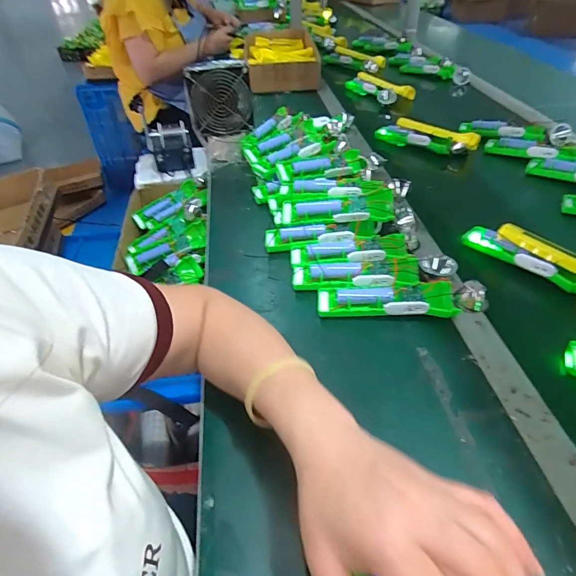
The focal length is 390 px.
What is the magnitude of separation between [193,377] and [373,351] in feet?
1.202

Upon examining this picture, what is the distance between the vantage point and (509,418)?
15.10 inches

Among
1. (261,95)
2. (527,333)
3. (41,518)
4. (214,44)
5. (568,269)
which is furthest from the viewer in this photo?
(214,44)

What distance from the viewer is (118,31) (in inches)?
52.85

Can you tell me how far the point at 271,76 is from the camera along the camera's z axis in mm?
1145

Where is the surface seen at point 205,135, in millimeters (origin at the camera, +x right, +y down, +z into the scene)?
(-171, -316, 813)

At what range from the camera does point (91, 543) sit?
19.9 centimetres

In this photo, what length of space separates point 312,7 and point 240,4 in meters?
0.449

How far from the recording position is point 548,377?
52.9 cm

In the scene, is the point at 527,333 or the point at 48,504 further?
the point at 527,333

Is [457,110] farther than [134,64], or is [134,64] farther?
[134,64]

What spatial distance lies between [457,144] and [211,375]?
2.423 ft

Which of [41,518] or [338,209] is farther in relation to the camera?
[338,209]

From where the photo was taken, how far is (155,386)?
65.3 centimetres

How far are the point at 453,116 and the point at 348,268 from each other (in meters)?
1.026

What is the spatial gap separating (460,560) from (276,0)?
234.3 centimetres

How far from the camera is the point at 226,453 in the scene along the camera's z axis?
14.49 inches

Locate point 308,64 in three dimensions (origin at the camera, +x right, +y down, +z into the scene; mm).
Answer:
(58, -648, 1133)

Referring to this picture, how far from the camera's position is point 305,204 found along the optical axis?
0.596m

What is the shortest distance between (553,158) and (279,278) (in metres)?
0.619

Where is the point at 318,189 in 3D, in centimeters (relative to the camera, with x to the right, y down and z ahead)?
(4.9, -15.8, 62.8)

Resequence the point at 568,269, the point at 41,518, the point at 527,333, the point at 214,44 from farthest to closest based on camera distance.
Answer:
the point at 214,44, the point at 527,333, the point at 568,269, the point at 41,518

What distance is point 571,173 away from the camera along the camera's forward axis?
2.346ft
